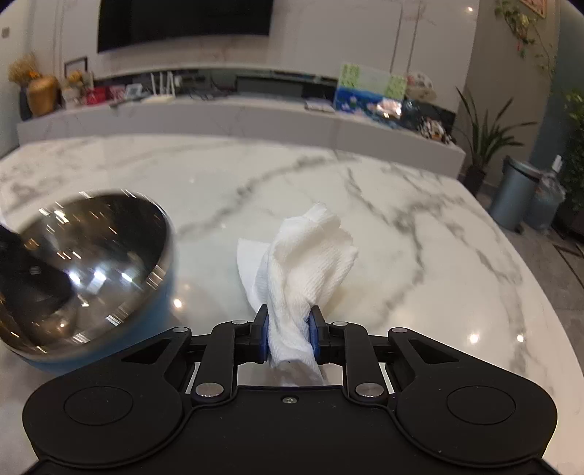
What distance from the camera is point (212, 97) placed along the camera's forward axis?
133.2 cm

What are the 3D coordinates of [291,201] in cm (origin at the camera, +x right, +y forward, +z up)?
(0.1, 31.5, 5.2)

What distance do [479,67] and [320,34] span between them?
101.9 centimetres

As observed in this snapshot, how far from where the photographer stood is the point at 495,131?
113.0cm

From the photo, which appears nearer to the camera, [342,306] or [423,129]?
[342,306]

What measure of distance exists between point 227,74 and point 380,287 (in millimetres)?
1623

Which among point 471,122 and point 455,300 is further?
point 471,122

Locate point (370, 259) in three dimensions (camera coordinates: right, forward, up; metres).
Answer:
(0.075, 0.251, -0.013)

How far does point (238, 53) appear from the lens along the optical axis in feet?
4.125

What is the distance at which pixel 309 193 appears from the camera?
0.337 m

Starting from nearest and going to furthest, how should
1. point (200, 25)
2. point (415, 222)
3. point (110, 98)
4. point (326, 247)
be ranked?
point (326, 247)
point (415, 222)
point (200, 25)
point (110, 98)

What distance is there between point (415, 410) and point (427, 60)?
1.748 metres

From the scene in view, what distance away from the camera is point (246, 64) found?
4.281 feet

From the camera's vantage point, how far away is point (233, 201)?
301 mm

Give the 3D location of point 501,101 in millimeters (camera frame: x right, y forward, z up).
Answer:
(1362, 1180, 934)

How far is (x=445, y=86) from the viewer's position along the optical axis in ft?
4.036

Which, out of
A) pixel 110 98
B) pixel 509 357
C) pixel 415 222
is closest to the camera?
pixel 509 357

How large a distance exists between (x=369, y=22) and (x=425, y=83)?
0.467 metres

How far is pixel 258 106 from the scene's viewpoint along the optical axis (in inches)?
48.98

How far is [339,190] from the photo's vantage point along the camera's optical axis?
35.8cm

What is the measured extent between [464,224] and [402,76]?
4.470ft

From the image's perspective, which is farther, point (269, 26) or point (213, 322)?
point (269, 26)

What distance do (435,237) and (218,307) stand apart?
259mm
